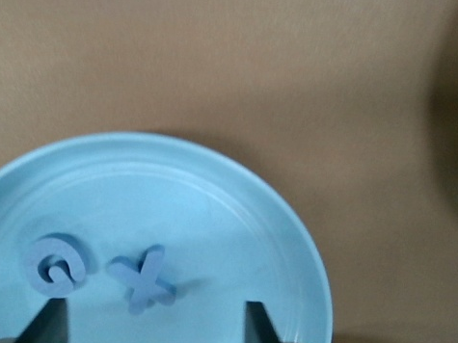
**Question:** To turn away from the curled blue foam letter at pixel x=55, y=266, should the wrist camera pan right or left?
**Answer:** right

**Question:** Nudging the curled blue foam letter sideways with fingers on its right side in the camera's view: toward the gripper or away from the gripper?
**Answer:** away from the gripper

